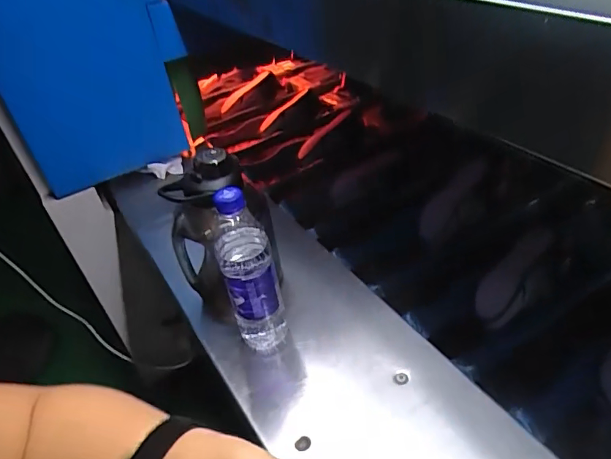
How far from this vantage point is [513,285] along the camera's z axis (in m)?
0.681

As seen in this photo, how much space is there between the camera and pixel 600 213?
2.661 ft

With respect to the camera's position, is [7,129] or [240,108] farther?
[240,108]

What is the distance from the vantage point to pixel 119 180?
1.119 meters

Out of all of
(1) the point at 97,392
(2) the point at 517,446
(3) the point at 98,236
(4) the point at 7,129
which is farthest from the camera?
(3) the point at 98,236

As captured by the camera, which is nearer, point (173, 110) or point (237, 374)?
point (237, 374)

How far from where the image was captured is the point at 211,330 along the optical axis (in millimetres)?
702

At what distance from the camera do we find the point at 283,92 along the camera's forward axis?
1.507 meters

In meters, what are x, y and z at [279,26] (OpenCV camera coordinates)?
(-0.029, -0.233, 0.560)

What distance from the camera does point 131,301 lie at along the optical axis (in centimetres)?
128.0

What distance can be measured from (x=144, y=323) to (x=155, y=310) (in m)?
0.077

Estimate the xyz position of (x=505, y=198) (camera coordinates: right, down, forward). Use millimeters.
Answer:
(391, -60, 932)

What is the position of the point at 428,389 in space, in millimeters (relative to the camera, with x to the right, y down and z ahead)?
(142, 184, 553)

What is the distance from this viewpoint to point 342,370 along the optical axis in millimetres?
607

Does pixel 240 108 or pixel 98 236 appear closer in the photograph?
pixel 98 236

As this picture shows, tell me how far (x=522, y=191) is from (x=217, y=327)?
0.644 meters

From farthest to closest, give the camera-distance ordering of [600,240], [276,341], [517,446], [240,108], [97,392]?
[240,108] → [600,240] → [276,341] → [517,446] → [97,392]

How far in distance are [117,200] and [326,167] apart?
481mm

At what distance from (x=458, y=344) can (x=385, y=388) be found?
5.98 inches

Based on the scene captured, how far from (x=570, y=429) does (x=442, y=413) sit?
7.99 inches

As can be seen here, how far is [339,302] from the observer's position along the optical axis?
0.692 m

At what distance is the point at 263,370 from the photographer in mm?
632

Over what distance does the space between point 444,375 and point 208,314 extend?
0.346 m
